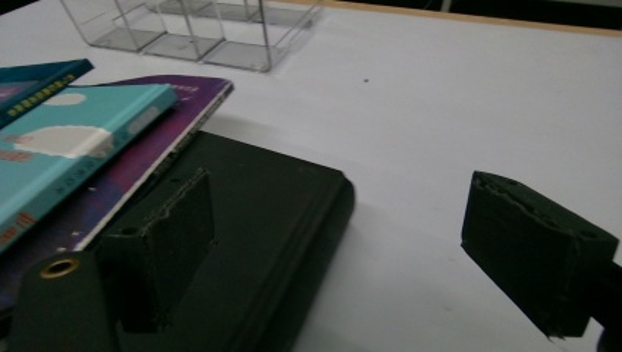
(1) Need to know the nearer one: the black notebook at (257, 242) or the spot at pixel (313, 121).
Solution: Looks like the black notebook at (257, 242).
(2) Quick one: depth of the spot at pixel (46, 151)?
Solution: Looks like 152 mm.
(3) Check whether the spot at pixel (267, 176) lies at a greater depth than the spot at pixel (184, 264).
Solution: Yep.
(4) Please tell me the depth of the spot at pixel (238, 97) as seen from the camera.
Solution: Its depth is about 274 mm.
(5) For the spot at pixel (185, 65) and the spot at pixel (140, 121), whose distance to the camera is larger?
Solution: It would be the spot at pixel (185, 65).
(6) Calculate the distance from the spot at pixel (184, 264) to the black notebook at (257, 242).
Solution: Looks like 54 mm.
